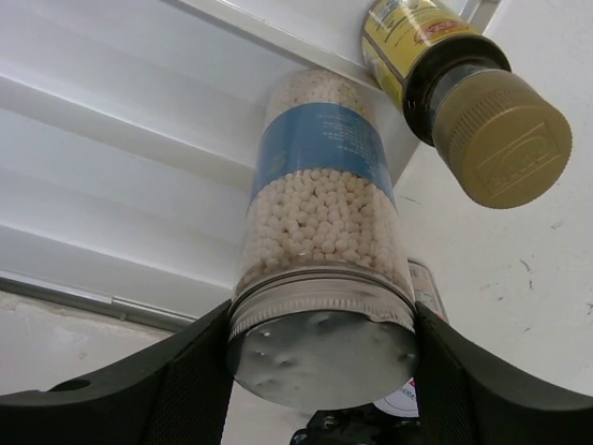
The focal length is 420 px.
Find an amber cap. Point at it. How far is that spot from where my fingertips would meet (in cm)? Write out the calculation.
Where the fingertips would meet: at (325, 310), depth ≈ 14.9 cm
Amber cap: at (504, 142), depth ≈ 9.7 cm
Forward = object depth - fingertip depth = 9.7 - 14.9 = -5.2 cm
Right of the fingertips ≈ 4.4 cm
Down from the fingertips ≈ -4.5 cm
Straight-line distance = √(forward² + right² + down²) = √((-5.2)² + 4.4² + (-4.5)²) = 8.2 cm
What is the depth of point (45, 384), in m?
0.371
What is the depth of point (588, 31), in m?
0.227
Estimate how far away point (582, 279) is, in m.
0.339
